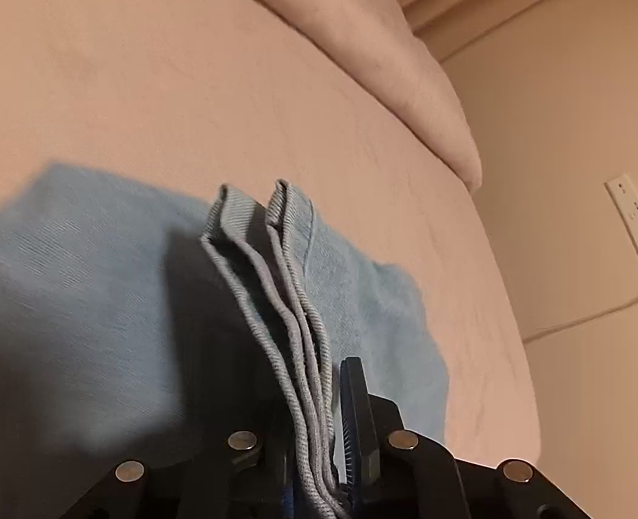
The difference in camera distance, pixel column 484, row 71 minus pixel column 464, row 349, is 72.7 centimetres.
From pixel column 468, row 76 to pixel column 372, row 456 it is 141.1 centimetres.
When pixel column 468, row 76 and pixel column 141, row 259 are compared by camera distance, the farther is pixel column 468, row 76.
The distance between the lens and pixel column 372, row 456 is 7.5 centimetres.
